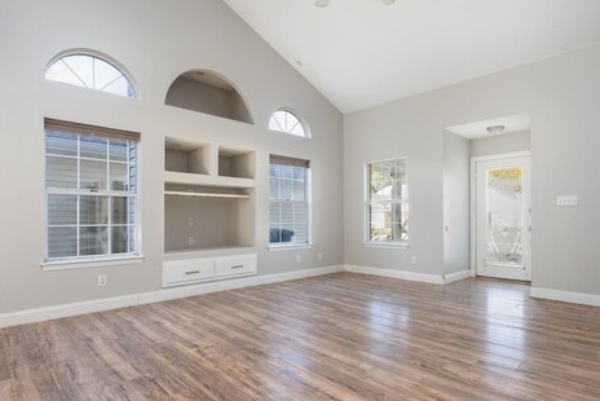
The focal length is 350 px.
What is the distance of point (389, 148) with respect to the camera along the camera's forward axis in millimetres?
6424

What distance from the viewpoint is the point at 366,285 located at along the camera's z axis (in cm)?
555

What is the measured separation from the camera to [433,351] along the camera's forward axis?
8.91 ft

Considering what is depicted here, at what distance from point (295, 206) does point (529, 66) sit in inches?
165

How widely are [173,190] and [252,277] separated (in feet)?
5.95

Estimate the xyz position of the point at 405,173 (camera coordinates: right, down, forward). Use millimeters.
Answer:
(1932, -458, 6275)

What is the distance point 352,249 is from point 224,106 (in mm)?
3608

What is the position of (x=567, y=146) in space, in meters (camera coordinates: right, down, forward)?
(3.44, -0.68, 4.31)

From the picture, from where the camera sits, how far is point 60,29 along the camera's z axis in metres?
4.28

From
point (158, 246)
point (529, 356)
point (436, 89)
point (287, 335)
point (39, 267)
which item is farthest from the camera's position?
point (436, 89)

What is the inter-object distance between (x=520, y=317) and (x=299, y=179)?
4.24 m

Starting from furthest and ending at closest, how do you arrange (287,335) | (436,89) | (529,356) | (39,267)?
(436,89)
(39,267)
(287,335)
(529,356)

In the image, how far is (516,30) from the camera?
14.3ft

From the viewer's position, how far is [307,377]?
2.35 m

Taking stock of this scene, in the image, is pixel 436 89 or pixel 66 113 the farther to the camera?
pixel 436 89

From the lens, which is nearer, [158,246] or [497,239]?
[158,246]

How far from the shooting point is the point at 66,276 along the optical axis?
13.6 ft

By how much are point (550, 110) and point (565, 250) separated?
6.04ft

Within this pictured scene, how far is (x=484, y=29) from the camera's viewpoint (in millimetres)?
4484

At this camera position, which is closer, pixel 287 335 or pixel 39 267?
pixel 287 335

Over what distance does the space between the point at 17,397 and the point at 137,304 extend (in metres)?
2.35

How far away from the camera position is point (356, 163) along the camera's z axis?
22.9ft

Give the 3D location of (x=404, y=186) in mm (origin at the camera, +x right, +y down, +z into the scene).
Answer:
(1918, -226, 6293)
